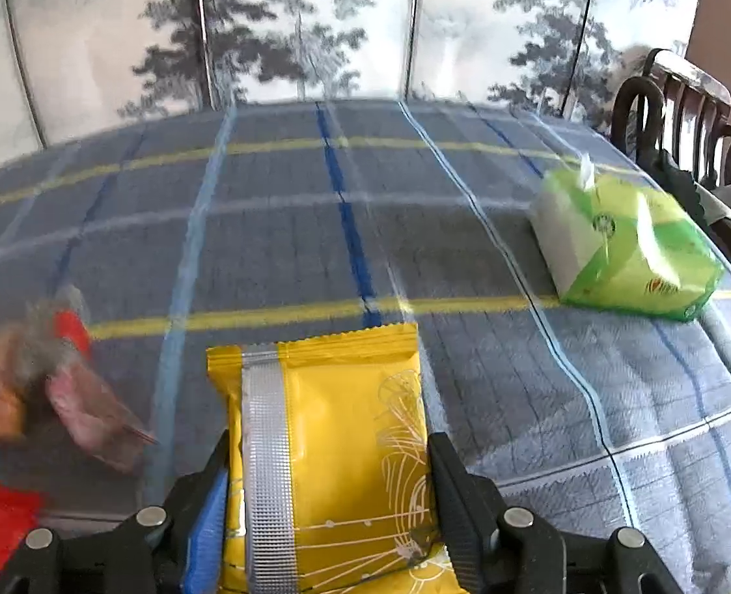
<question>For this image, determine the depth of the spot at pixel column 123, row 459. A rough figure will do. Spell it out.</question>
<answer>One hundred thirty-seven millimetres</answer>
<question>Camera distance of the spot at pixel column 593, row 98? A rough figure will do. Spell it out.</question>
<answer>Nine hundred ninety-three millimetres</answer>
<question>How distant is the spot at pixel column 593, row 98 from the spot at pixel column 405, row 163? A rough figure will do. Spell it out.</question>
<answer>One thousand seventy-two millimetres</answer>
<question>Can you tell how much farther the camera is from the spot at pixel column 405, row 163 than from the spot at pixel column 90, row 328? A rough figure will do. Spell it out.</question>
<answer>One hundred fifty-two millimetres</answer>
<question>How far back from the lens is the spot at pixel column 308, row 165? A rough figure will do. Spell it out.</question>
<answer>Three hundred thirty millimetres</answer>
